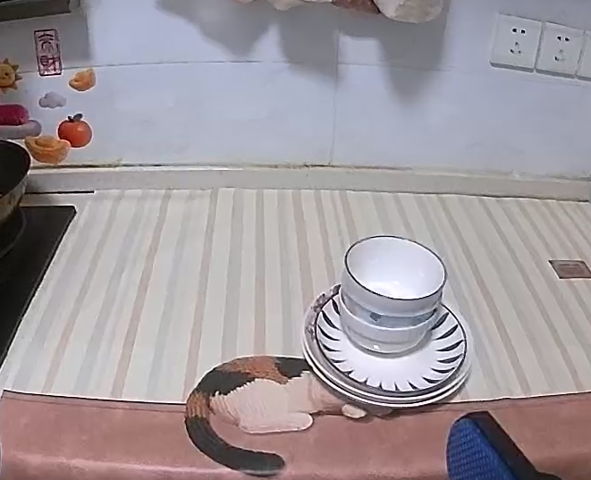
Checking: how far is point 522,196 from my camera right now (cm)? 99.2 cm.
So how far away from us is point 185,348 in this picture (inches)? 25.0 in.
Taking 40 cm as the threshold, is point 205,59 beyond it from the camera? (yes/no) Yes.
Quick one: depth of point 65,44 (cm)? 78.4 cm.
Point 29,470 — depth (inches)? 19.1 in.
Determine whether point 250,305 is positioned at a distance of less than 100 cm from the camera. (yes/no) Yes.
